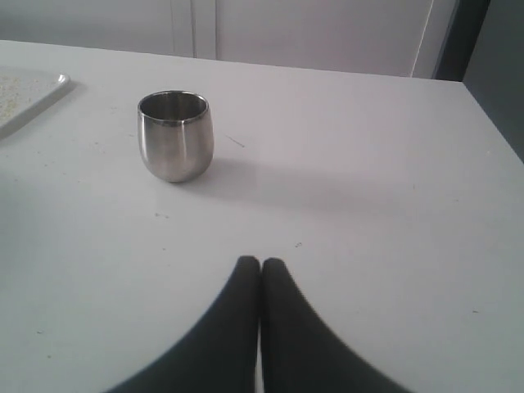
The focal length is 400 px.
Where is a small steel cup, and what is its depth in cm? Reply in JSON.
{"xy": [175, 127], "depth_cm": 36.3}
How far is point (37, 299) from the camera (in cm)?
30.5
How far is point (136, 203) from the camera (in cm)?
40.0
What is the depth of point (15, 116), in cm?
49.5
